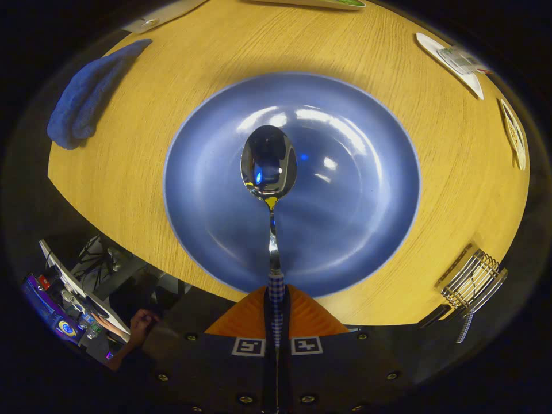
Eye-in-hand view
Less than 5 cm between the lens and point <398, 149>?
no
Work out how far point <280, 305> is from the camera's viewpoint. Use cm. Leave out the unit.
11.5
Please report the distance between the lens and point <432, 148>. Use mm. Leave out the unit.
137
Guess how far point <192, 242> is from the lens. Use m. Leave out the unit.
0.148
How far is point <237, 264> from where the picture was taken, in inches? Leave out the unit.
6.5
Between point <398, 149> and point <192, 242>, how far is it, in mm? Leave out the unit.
193
